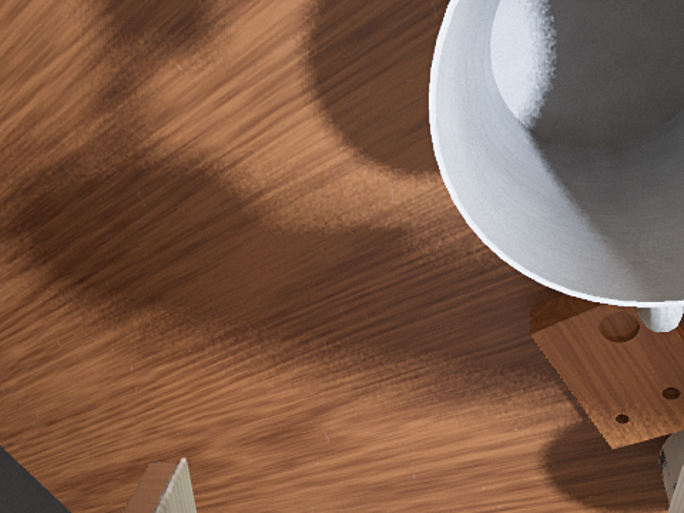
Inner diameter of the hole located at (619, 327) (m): 0.017
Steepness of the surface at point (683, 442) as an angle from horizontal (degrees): 90
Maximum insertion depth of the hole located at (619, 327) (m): 0.005
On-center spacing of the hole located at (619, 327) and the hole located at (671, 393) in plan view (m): 0.045
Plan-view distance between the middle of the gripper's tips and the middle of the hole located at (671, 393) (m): 0.125
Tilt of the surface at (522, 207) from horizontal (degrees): 89
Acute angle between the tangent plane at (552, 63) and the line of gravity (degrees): 90
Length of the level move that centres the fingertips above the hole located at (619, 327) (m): 0.080
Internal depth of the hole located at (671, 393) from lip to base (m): 0.007
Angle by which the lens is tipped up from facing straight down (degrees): 35
